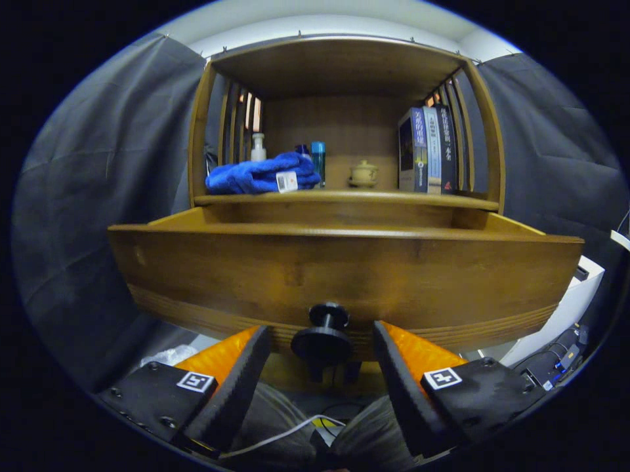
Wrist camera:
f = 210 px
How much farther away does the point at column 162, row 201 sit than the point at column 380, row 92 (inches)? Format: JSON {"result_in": 15.1}
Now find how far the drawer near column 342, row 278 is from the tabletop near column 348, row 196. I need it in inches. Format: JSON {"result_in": 8.8}
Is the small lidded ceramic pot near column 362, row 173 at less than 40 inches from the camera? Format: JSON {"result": true}
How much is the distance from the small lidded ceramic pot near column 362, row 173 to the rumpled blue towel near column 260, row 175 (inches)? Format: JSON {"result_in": 13.7}
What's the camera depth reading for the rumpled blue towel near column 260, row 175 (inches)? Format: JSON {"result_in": 13.0}
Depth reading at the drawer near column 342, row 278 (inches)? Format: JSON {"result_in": 5.2}
